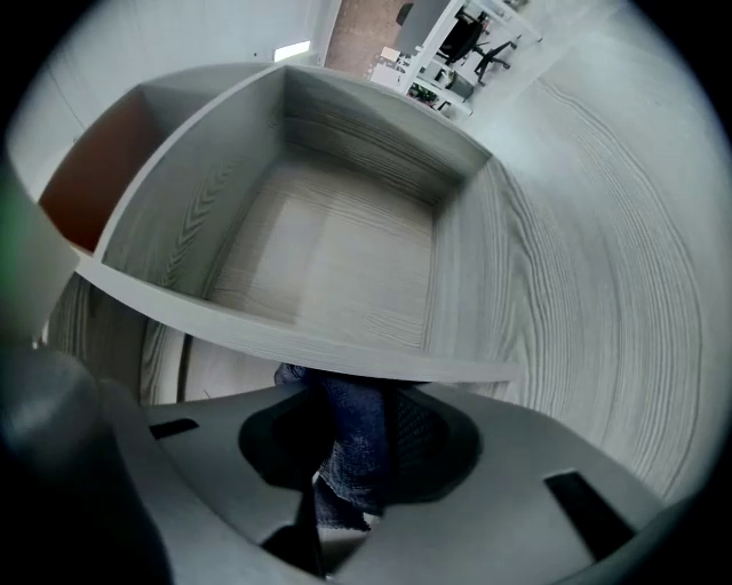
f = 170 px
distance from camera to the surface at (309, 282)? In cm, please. Roughly 19.3 cm.
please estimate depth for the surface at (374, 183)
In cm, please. Roughly 24.4 cm.
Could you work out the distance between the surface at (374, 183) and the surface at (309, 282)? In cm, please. Roughly 18.4 cm.
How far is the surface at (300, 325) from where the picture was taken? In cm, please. Roughly 18.2 cm.
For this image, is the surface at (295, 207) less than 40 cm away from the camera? Yes.
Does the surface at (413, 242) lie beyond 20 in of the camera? No.
